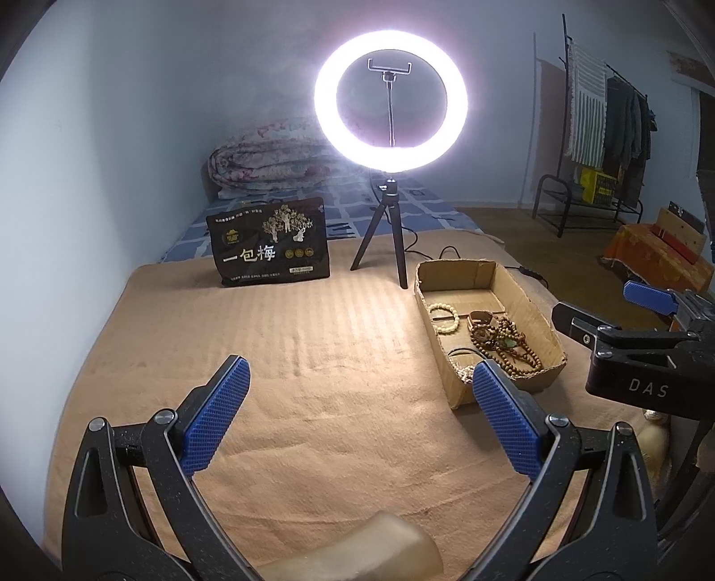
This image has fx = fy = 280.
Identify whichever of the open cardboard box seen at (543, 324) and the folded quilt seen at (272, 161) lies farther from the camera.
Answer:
folded quilt
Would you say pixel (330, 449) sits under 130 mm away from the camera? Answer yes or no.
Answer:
no
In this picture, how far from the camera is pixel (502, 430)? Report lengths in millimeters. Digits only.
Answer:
80
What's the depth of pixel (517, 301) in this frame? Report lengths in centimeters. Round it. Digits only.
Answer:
42
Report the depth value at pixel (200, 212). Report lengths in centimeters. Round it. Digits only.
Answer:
102
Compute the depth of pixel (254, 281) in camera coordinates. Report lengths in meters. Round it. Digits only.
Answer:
0.54
